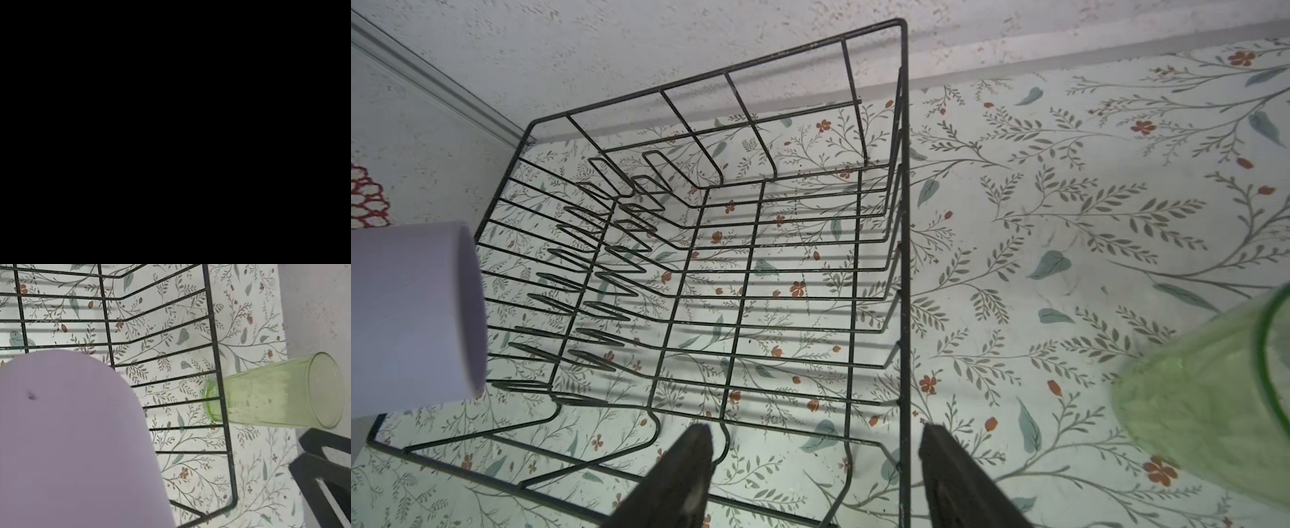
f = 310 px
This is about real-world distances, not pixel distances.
Distance (the spot at pixel <345, 429>, the spot at pixel <249, 461>)	223 millimeters
est. distance the spot at pixel <246, 459> to the spot at pixel <280, 519>	133 millimeters
the spot at pixel <345, 429> distance to camera	731 millimeters
the spot at pixel <131, 315>–the spot at pixel <26, 324> distance	157 millimeters
depth at the spot at pixel <280, 519>	648 millimeters
front-most of the spot at pixel <131, 315>, the spot at pixel <259, 302>	The spot at pixel <131, 315>
the spot at pixel <249, 461> depth (from camera)	599 millimeters
